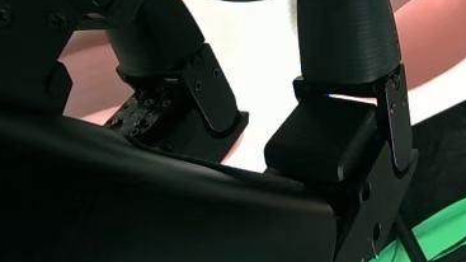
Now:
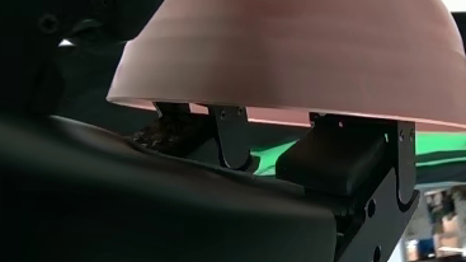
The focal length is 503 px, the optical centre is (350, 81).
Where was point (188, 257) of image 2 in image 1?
on the gripper
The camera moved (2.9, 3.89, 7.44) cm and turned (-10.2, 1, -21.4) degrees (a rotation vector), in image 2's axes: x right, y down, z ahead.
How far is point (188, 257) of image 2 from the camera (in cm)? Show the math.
In image 1: it moves with the camera, so can't triangulate
Estimated depth ≈ 6.7 cm
